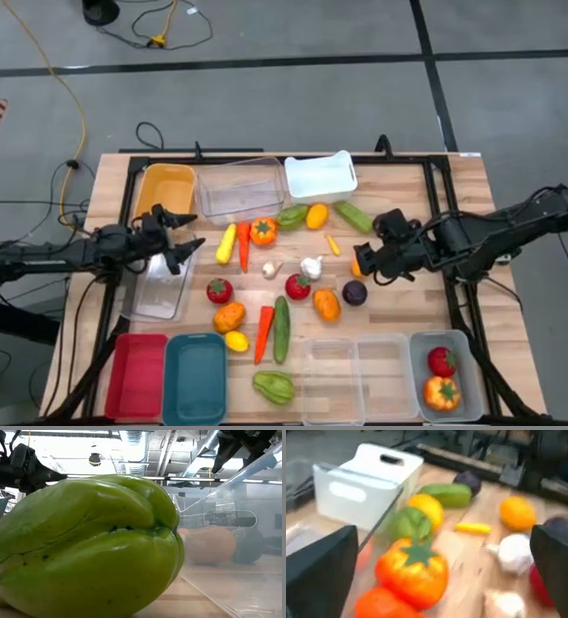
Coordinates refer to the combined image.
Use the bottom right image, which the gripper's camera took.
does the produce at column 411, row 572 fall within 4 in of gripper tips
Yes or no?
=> no
